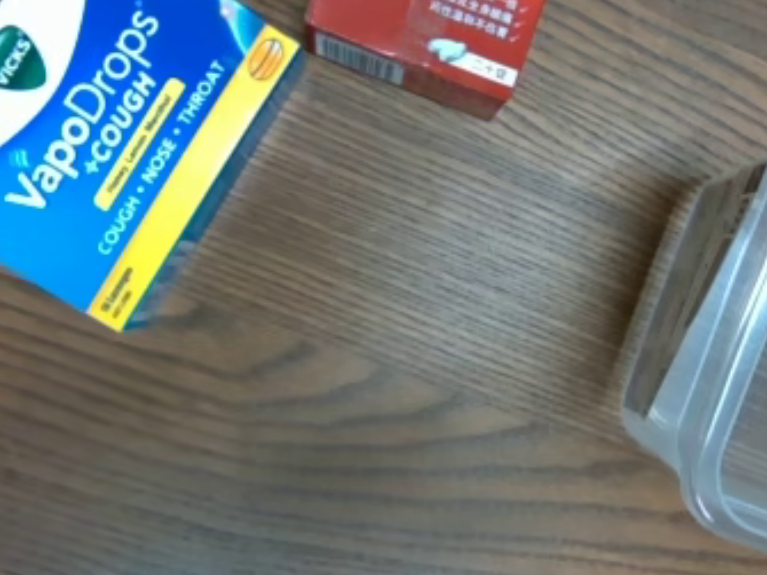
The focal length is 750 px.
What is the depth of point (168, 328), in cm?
27.0
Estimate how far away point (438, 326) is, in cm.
28.5
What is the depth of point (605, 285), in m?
0.29
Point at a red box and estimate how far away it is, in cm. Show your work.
Location: (433, 30)
Endpoints: (310, 45), (530, 45)
Size in the image = 530 - 310 = 220 px
Real size ≈ 7.5 cm
Distance = focal length * real size / size in the image = 750 * 7.5 / 220 = 25.6 cm
